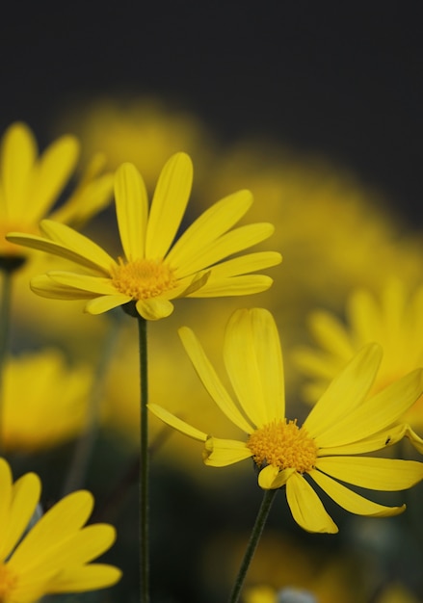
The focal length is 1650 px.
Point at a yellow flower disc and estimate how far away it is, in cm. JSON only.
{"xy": [283, 446], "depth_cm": 30.5}
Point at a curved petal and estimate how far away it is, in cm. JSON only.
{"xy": [255, 364], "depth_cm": 32.1}
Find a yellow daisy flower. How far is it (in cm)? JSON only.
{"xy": [158, 249], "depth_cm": 33.8}
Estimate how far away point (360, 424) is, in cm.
31.0
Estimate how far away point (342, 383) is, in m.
0.32
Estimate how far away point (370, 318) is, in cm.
43.4
